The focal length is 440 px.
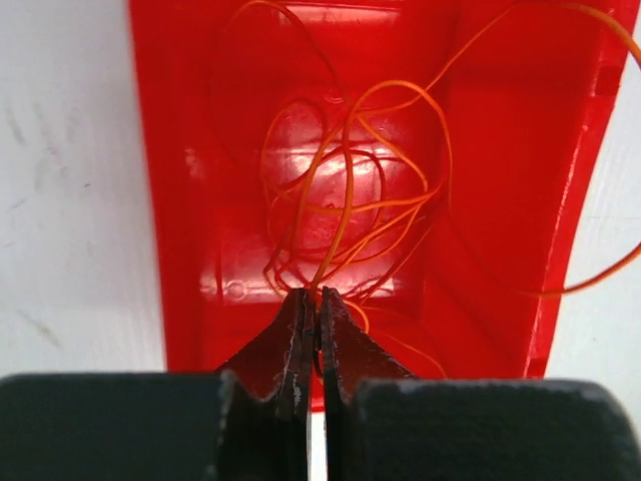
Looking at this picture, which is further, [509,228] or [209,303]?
[209,303]

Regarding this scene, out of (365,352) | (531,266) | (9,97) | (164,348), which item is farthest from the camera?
(164,348)

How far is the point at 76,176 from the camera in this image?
0.564ft

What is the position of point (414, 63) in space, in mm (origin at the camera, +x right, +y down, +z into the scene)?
(37, -70, 172)

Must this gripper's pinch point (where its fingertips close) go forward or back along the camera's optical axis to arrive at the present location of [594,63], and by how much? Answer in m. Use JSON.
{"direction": "back", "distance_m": 0.037}

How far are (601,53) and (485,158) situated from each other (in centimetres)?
5.1

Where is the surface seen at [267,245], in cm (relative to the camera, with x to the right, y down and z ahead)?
(-2.3, 0.2, 18.9)

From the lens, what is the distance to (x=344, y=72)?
6.66 inches

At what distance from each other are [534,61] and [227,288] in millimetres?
145

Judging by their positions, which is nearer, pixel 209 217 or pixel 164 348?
pixel 209 217

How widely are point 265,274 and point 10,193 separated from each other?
0.106 meters

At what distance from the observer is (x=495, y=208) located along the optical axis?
15.3cm

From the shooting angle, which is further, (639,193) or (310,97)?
(639,193)

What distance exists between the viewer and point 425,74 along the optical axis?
174 millimetres

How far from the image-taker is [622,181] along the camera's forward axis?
0.719 feet

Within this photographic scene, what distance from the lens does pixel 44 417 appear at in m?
0.031

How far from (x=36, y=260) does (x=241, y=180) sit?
0.094 metres

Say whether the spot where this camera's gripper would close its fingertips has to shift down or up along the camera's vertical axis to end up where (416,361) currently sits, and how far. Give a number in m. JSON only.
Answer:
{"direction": "down", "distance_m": 0.034}

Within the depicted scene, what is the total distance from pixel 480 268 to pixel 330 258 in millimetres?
62

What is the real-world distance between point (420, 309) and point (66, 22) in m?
0.186

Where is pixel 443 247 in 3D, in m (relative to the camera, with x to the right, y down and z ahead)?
(0.053, 0.003, 0.188)

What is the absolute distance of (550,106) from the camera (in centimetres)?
12.7

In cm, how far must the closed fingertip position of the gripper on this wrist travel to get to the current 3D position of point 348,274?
5.2

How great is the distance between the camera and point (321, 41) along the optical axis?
0.538ft

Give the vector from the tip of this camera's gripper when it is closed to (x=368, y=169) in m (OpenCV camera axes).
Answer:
(0.022, -0.049, 0.034)

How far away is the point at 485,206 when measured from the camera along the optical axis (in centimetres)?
15.8

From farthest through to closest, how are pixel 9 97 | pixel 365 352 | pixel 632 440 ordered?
1. pixel 9 97
2. pixel 365 352
3. pixel 632 440
